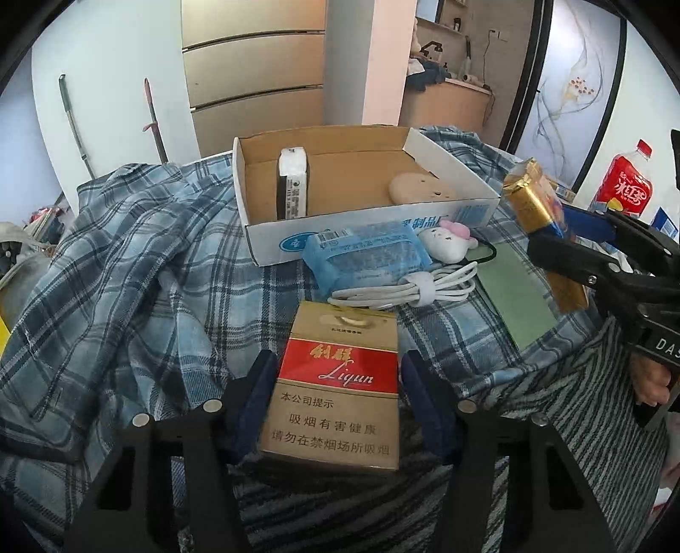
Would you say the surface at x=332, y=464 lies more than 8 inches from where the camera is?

No

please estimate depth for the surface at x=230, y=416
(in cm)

Approx. 7.1 centimetres

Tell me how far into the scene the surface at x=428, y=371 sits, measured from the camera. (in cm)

Approx. 9.7 centimetres

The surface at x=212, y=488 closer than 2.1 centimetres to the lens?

No

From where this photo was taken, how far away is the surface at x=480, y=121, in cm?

Approx. 137.3 centimetres

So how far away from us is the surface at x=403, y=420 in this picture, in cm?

Approx. 11.5 centimetres

